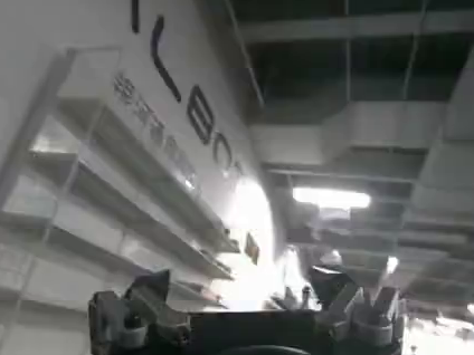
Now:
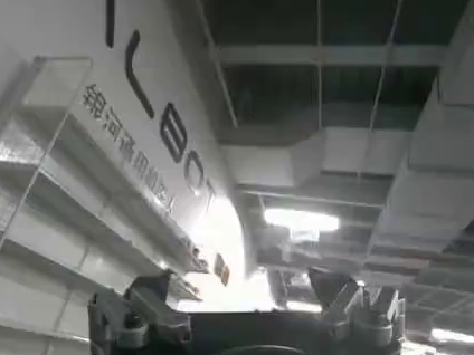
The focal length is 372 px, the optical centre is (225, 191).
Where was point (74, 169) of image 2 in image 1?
[108, 156]
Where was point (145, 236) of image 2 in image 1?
[178, 218]
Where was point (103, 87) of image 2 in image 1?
[131, 74]
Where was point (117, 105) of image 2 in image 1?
[146, 91]
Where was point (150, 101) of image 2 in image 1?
[176, 84]
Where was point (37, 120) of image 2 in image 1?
[72, 110]
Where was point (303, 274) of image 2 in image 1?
[333, 251]
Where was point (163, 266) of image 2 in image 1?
[196, 247]
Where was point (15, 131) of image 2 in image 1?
[53, 123]
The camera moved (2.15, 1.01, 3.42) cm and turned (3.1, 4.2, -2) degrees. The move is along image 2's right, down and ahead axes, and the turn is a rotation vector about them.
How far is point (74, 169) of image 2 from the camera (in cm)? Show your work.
Same point in image 1: (108, 156)
Lens distortion: small
Without the rotation = (108, 156) rotated by (-3.1, -4.2, 2) degrees = (79, 171)
Disparity in x = 79 - 74 = 5 px, too small to triangulate
Estimated depth ≈ 236.9 cm
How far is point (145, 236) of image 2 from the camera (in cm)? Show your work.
Same point in image 1: (178, 218)
Lens distortion: small
Without the rotation = (178, 218) rotated by (-3.1, -4.2, 2) degrees = (148, 237)
Disparity in x = 148 - 145 = 3 px, too small to triangulate
Estimated depth ≈ 346.8 cm
